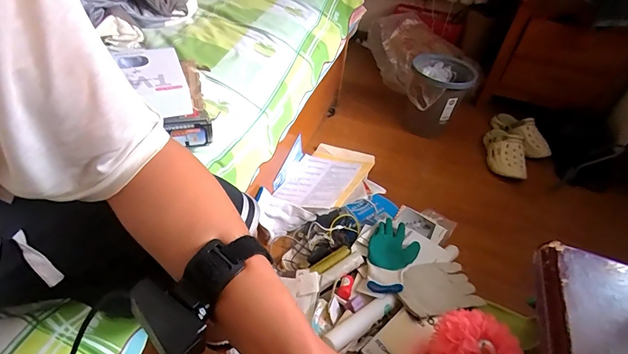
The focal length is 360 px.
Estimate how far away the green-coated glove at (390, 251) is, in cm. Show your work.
Opposite edges: (390, 218), (390, 293)
True size parallel to the image plane ~ 19.0 cm
Size in pixels = 293 - 218 = 75 px
Depth = focal length * true size / size in pixels = 360 * 19.0 / 75 = 91.2 cm
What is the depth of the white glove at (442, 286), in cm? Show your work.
Opposite edges: (399, 298), (470, 282)
True size parallel to the image plane ~ 17.6 cm
Size in pixels = sqrt((470 - 399)**2 + (298 - 282)**2) = 73 px
Depth = focal length * true size / size in pixels = 360 * 17.6 / 73 = 86.8 cm
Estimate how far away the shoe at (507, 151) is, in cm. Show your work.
Opposite edges: (504, 130), (504, 177)
True size parallel to the image plane ~ 17.6 cm
Size in pixels = 177 - 130 = 47 px
Depth = focal length * true size / size in pixels = 360 * 17.6 / 47 = 134.8 cm
